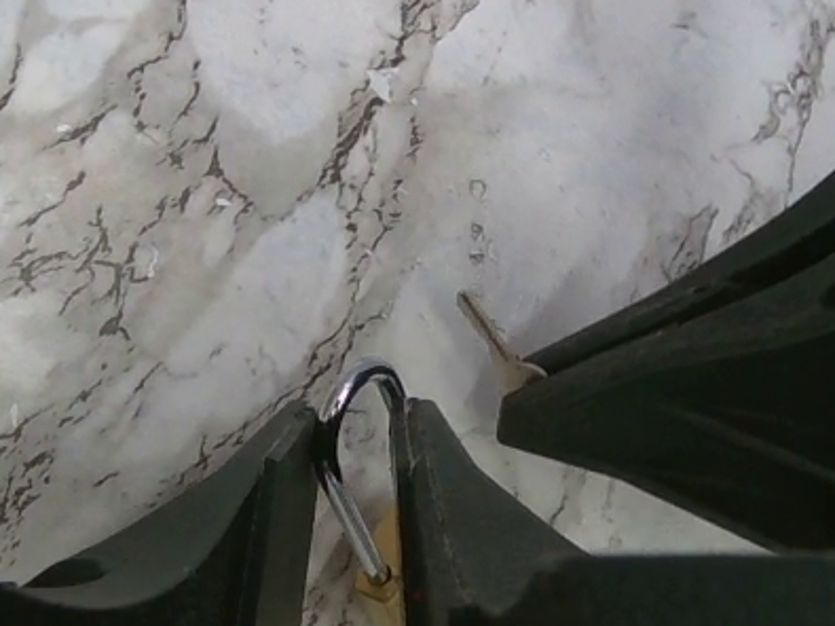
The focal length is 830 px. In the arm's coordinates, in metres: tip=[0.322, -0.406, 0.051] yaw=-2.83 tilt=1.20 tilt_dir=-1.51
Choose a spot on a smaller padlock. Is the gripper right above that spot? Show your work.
Smaller padlock: pixel (379, 599)
Where the gripper would land: (273, 434)
Gap right in the picture: about 0.020 m
Gap up in the picture: about -0.035 m
Picture right, in the arm's axes = (cos(yaw), sin(yaw)) = (cos(-2.83), sin(-2.83)) = (-0.952, -0.307)
Picture up, in the arm's axes = (-sin(yaw), cos(yaw)) = (0.307, -0.952)
Move = gap right * picture right + gap up * picture up = 0.020 * (-0.952, -0.307) + (-0.035) * (0.307, -0.952) = (-0.030, 0.027) m
New position = tip + move = (0.322, -0.406) + (-0.030, 0.027) = (0.292, -0.379) m
Distance to move = sqrt((-0.030)^2 + 0.027^2) = 0.040 m
Lined up (within 0.02 m)? 0.040 >= 0.02, so no
